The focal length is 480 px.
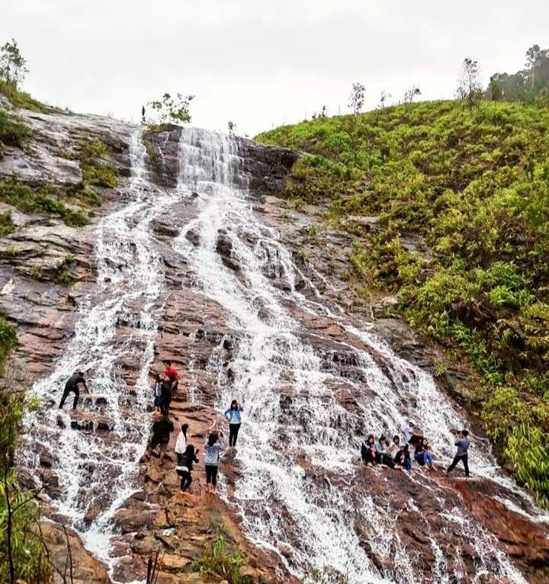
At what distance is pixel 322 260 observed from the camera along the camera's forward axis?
23.6 m

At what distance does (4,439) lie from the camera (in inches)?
262

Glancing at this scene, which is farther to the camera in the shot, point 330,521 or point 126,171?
point 126,171

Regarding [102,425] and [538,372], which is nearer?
[102,425]

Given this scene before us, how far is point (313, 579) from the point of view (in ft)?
27.9

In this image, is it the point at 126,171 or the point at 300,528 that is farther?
the point at 126,171

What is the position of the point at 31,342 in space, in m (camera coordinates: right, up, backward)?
(-7.03, -1.47, -13.97)

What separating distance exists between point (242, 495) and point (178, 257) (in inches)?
515

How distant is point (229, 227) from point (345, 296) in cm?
751

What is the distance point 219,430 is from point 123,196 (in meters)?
18.3

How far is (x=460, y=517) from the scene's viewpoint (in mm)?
10562

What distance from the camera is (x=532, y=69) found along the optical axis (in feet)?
230

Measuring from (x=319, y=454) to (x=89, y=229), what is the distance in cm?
1485

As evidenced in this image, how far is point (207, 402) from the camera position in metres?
13.2

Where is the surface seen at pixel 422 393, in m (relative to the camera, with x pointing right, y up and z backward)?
(4.76, -3.26, -15.58)

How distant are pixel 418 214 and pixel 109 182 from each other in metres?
17.6

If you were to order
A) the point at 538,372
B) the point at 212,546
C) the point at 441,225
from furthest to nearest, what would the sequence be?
the point at 441,225 > the point at 538,372 > the point at 212,546

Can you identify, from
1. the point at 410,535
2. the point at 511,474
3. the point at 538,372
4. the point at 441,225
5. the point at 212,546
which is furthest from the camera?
the point at 441,225

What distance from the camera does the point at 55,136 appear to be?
28594 millimetres

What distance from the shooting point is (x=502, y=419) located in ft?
47.6

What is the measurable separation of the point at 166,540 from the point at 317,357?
8.52 meters

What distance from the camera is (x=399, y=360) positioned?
17000mm

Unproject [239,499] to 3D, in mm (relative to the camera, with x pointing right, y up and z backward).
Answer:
(-727, -4258, -9891)
